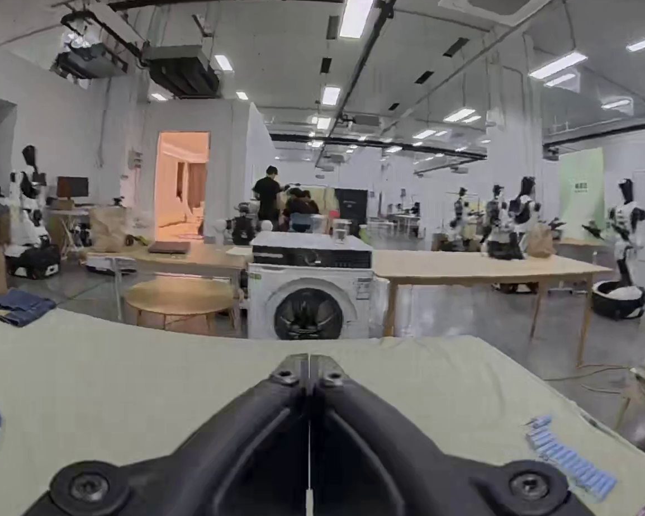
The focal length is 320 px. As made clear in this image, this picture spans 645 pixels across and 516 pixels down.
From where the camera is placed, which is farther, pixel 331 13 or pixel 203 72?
pixel 331 13

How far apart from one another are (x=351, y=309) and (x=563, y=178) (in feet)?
15.759

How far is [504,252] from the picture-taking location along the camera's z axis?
78.69 inches

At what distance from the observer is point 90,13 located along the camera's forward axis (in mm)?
2578

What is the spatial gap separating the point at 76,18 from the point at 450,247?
25.310 ft

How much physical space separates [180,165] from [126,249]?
17.916 ft

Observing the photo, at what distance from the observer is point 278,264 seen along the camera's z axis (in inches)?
57.14

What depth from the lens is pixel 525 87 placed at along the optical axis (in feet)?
17.104

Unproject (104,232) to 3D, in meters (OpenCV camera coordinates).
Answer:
(-1.149, -0.105, 1.415)

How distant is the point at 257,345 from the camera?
1042mm

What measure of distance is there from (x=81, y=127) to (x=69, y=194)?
1379 mm

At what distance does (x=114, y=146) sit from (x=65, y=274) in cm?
308.7

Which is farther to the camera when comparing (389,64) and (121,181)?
(389,64)

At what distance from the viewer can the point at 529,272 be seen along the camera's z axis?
158.4 centimetres

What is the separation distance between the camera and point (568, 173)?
157.22 inches

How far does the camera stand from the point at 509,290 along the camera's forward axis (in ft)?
12.362

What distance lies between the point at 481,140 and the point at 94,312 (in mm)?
8606

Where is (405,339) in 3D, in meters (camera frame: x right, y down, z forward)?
(0.302, 0.302, 1.120)

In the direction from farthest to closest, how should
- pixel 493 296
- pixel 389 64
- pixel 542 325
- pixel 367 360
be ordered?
pixel 389 64, pixel 493 296, pixel 542 325, pixel 367 360

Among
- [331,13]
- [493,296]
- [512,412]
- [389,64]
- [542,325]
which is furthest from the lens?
[389,64]

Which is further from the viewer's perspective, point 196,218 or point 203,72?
point 196,218

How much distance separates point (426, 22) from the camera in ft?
17.461

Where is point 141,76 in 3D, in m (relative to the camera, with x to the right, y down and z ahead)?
(-3.663, -3.556, 4.966)
